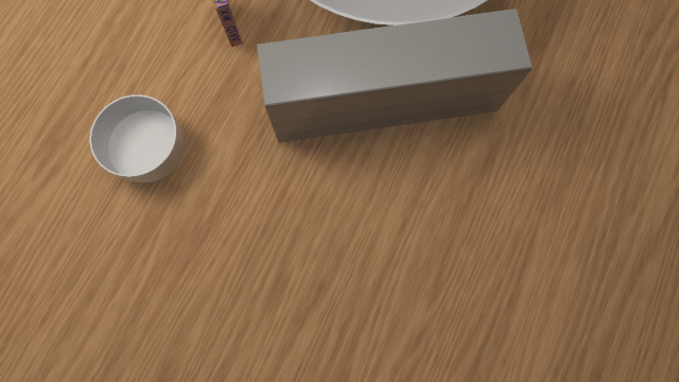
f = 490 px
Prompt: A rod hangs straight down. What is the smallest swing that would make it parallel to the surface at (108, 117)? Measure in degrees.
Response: 2°

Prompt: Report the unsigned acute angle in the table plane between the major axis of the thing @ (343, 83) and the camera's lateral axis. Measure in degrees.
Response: 9°

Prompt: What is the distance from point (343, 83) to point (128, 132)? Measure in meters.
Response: 0.175 meters

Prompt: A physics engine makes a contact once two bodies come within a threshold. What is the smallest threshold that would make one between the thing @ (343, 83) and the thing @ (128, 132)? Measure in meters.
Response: 0.068 meters

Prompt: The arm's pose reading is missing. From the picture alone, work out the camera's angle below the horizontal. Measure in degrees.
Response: 77°

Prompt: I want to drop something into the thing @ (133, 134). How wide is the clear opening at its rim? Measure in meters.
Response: 0.059 meters

